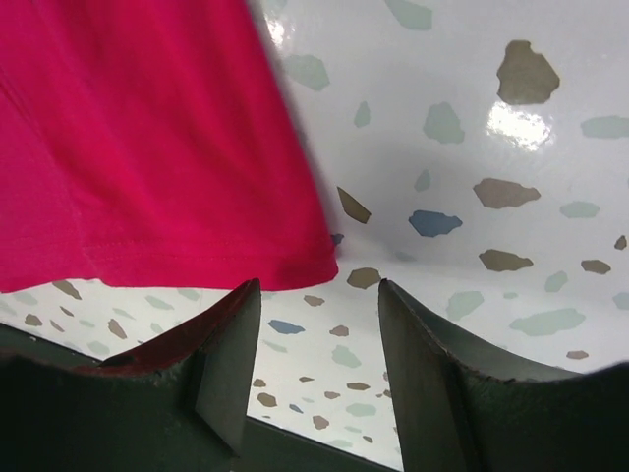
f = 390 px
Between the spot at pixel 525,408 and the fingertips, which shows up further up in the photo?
the fingertips
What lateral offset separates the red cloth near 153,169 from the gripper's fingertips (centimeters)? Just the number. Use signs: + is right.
-6
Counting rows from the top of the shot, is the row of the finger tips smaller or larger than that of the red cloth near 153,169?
larger
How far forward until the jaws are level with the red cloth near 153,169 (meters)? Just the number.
0.03
